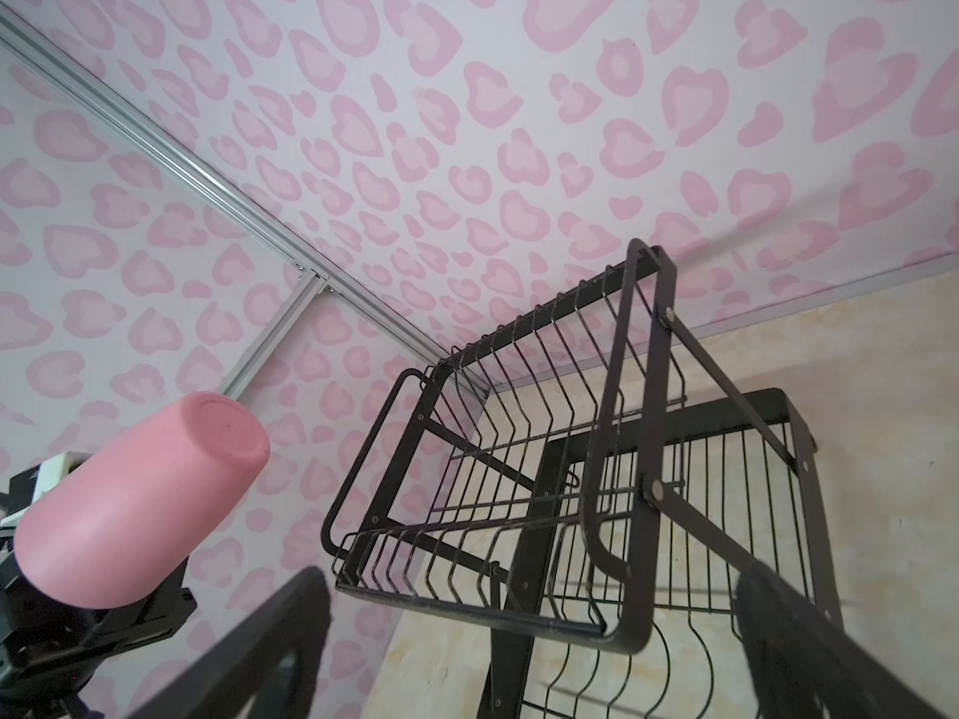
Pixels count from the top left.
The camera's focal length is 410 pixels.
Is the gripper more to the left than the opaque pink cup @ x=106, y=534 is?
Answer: No.
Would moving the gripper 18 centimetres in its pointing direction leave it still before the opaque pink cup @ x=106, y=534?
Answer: No.
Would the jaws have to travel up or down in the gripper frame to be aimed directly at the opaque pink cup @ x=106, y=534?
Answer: Down.
